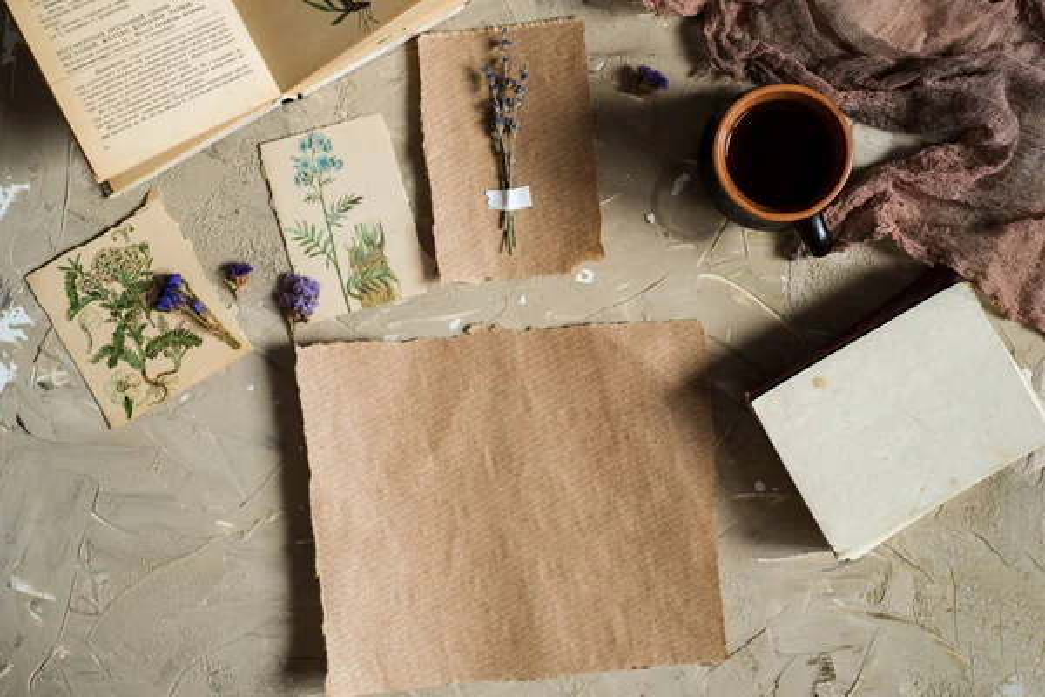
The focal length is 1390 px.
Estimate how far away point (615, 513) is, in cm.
91.1
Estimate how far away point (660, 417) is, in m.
0.91
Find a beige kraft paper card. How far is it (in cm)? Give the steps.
Location: (537, 152)
Edge pixels: (498, 27), (519, 277)
Apparent span = sqrt((519 - 498)^2 + (277 - 27)^2) = 251 px
Actual span ≈ 16.5 cm
Depth = focal length * actual span / apparent span = 1390 * 16.5 / 251 = 91.4 cm
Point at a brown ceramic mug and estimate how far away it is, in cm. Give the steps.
Location: (779, 161)
Edge pixels: (758, 87), (814, 255)
Apparent span = sqrt((814 - 758)^2 + (255 - 87)^2) = 177 px
Actual span ≈ 10.9 cm
Depth = focal length * actual span / apparent span = 1390 * 10.9 / 177 = 85.6 cm
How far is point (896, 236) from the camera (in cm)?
90.7
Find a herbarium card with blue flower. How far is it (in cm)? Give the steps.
Location: (138, 314)
Edge pixels: (96, 237), (182, 389)
Apparent span = sqrt((182 - 96)^2 + (389 - 237)^2) = 175 px
Actual span ≈ 11.5 cm
Depth = focal length * actual span / apparent span = 1390 * 11.5 / 175 = 91.3 cm
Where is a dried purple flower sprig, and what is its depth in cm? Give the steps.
Location: (505, 126)
Edge pixels: (505, 28), (509, 253)
Apparent span = sqrt((509 - 505)^2 + (253 - 28)^2) = 225 px
Actual span ≈ 14.7 cm
Depth = focal length * actual span / apparent span = 1390 * 14.7 / 225 = 90.8 cm
